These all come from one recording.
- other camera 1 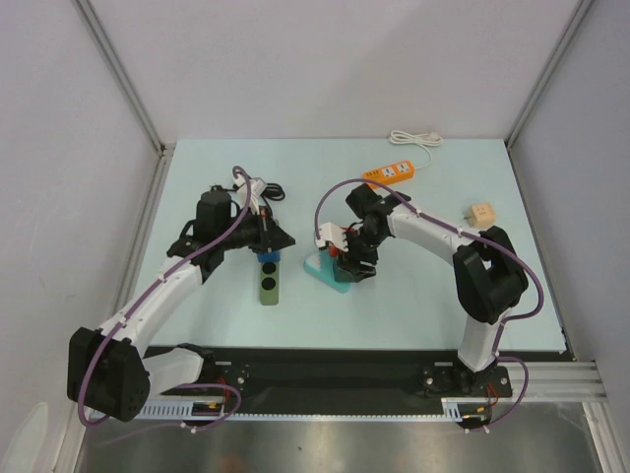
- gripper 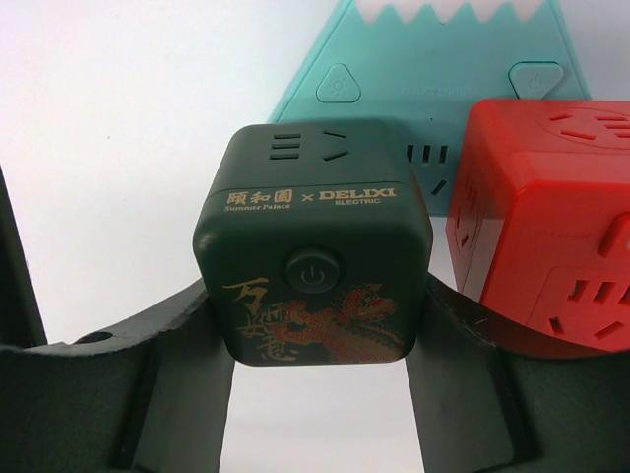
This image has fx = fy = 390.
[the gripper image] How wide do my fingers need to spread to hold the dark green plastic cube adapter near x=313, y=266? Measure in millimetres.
55 millimeters

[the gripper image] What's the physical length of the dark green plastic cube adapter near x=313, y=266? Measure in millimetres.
78 millimeters

